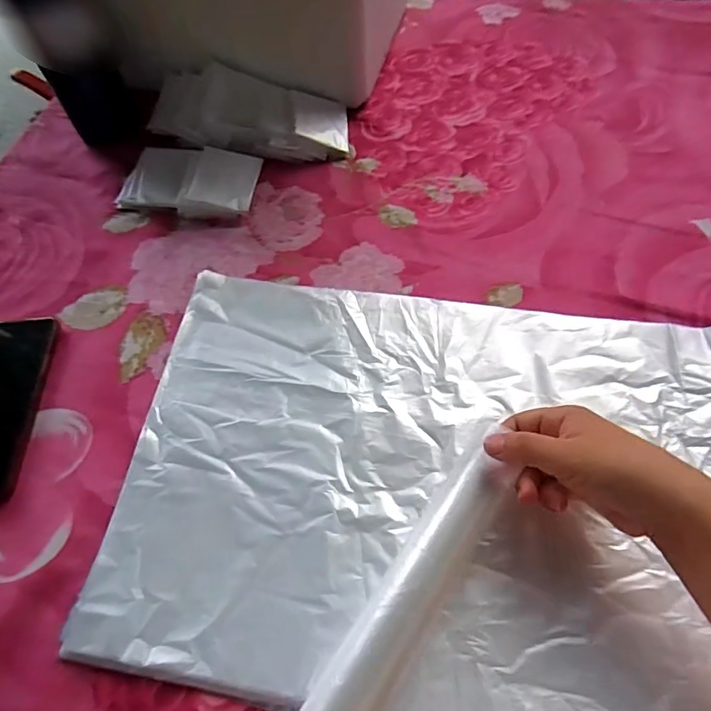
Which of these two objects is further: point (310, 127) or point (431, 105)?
point (431, 105)

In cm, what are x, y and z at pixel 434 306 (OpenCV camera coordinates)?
(7.0, -4.4, 42.8)

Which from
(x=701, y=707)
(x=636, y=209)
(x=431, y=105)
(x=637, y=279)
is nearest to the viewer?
(x=701, y=707)

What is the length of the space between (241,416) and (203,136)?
0.336m

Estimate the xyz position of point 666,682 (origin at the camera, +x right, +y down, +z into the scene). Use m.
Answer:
(0.185, 0.194, 0.286)

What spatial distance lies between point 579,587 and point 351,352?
234mm

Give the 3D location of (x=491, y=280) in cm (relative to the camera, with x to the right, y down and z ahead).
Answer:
(12.8, -7.1, 45.4)

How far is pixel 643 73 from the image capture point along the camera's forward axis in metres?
0.596

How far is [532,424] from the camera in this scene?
0.320 meters

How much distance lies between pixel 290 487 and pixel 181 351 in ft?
0.501

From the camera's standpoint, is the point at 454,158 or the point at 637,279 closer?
the point at 637,279

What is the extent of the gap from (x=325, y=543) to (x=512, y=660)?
0.447ft

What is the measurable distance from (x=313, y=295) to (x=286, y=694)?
29.6 cm

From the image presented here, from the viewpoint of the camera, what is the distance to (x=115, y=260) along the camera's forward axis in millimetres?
482

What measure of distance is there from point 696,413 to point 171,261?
473 millimetres

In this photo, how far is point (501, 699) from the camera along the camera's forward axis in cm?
28.6

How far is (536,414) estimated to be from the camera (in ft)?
1.053

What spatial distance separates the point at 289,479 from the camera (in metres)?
0.360

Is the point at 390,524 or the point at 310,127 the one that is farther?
the point at 310,127

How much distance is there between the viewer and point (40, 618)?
0.328 meters

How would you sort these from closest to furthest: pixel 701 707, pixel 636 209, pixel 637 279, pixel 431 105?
pixel 701 707
pixel 637 279
pixel 636 209
pixel 431 105

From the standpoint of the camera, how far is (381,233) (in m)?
0.484

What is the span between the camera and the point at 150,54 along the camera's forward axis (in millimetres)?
559
